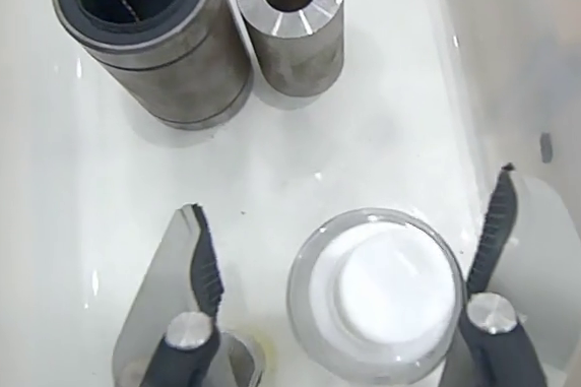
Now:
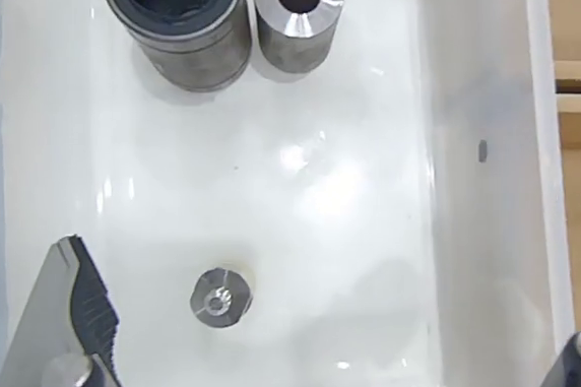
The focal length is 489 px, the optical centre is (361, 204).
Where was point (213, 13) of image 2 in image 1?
[182, 14]
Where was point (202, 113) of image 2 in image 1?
[200, 153]
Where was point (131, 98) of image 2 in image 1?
[122, 146]
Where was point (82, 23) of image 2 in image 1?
[69, 73]
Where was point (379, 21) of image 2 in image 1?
[398, 29]
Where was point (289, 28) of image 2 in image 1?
[282, 29]
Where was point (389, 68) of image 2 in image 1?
[416, 79]
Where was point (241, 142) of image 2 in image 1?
[248, 184]
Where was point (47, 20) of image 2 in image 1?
[32, 74]
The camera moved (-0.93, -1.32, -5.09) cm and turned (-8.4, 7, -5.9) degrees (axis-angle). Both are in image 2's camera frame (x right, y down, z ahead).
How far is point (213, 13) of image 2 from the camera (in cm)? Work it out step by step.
In image 1: (182, 14)
Lens distortion: small
Corrected for the turn = (182, 14) rotated by (8.4, -7, 5.9) degrees = (121, -112)
Shift in y = -112 − 13 = -125 px
Pixels from centre = -112 − 204 = -316 px
Depth = (focal length × move down − pixels from centre × move ahead) / shift = (489 × (-1.32) − (-316) × (-5.09)) / (-125) = (-645.48 − 1608.44) / (-125) = -2253.92 / (-125) = 18.0 cm
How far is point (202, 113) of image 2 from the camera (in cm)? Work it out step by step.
In image 1: (200, 153)
Lens distortion: small
Corrected for the turn = (200, 153) rotated by (8.4, -7, 5.9) degrees = (135, 53)
Shift in x = 135 − 202 = -67 px
Pixels from centre = 135 − 361 = -226 px
Depth = (focal length × move right − pixels from centre × move ahead) / shift = (489 × (-0.93) − (-226) × (-5.09)) / (-67) = (-454.77 − 1150.34) / (-67) = -1605.11 / (-67) = 24.0 cm
